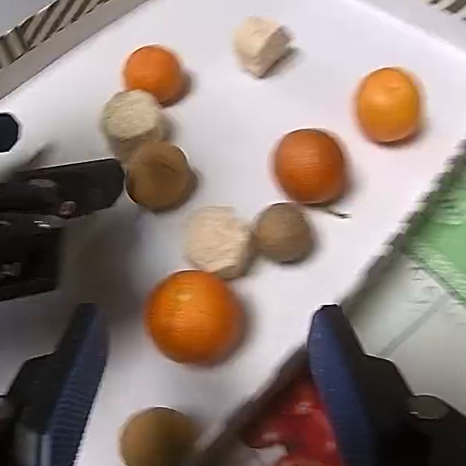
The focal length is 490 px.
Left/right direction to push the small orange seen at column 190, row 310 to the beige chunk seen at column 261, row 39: right.
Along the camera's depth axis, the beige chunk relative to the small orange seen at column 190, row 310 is farther.
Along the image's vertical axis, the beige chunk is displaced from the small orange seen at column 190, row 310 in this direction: up.
